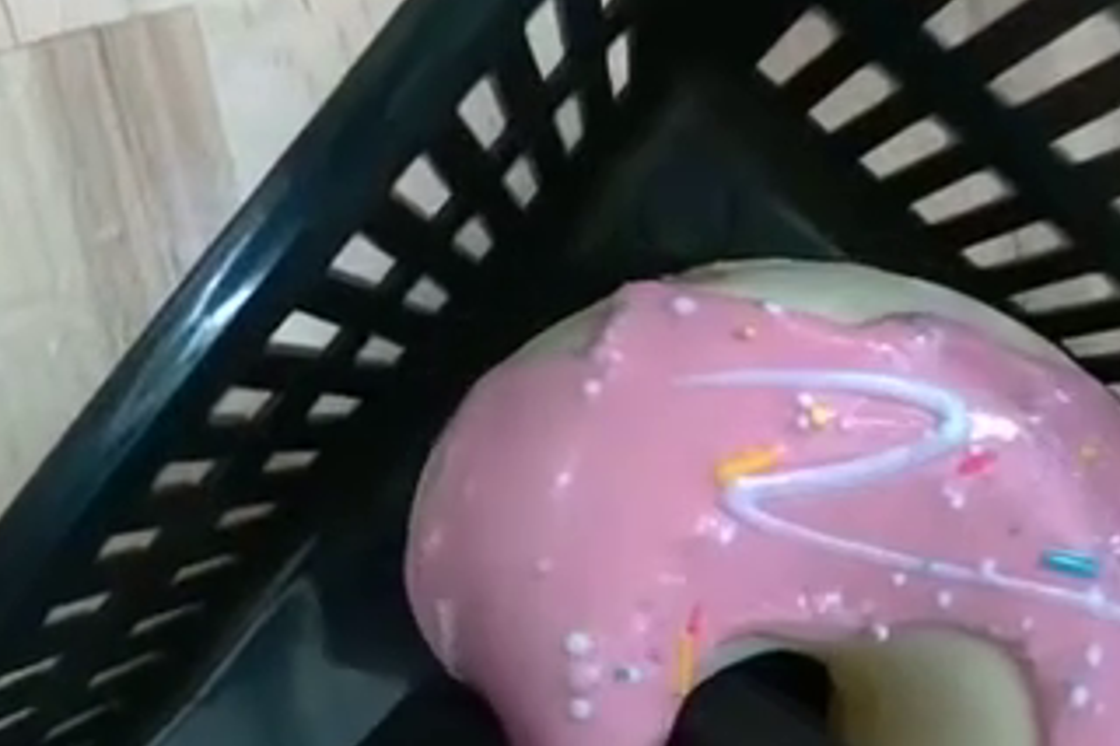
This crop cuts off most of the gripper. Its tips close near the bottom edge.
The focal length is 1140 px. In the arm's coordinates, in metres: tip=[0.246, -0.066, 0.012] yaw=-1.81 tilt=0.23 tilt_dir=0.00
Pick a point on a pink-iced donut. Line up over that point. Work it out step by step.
Pink-iced donut: pixel (908, 551)
Going straight down, the gripper lands at: (594, 698)
Gap right in the picture ~ 0.023 m
Gap up in the picture ~ 0.018 m
Picture right, in the arm's axes = (cos(yaw), sin(yaw)) = (cos(-1.81), sin(-1.81)) = (-0.237, -0.972)
Picture up, in the arm's axes = (-sin(yaw), cos(yaw)) = (0.972, -0.237)
Move = gap right * picture right + gap up * picture up = 0.023 * (-0.237, -0.972) + 0.018 * (0.972, -0.237) = (0.012, -0.027) m
Target = tip + move = (0.246, -0.066) + (0.012, -0.027) = (0.258, -0.093) m
Distance to move = sqrt(0.012**2 + (-0.027)**2) = 0.030 m
Lined up before moving (within 0.02 m)? 0.030 >= 0.02, so no
